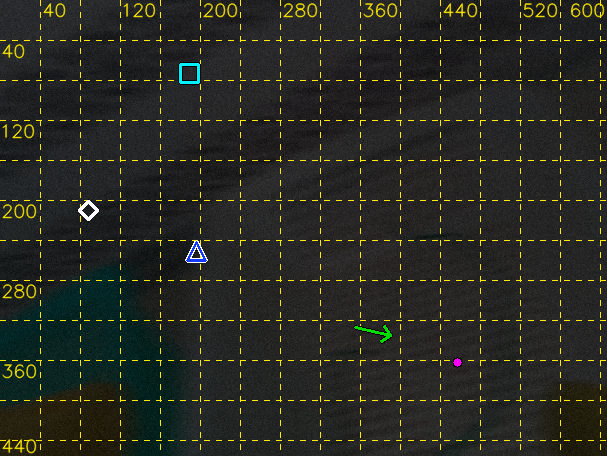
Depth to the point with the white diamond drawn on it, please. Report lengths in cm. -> Approximately 49.5 cm
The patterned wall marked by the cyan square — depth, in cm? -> Approximately 41.0 cm
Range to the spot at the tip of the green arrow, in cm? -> Approximately 36.6 cm
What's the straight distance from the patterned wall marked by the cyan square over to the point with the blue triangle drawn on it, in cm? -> Approximately 21.0 cm
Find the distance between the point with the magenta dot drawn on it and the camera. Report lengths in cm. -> Approximately 33.1 cm
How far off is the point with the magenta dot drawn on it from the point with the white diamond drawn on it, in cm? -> Approximately 38.1 cm
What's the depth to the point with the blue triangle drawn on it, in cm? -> Approximately 54.8 cm
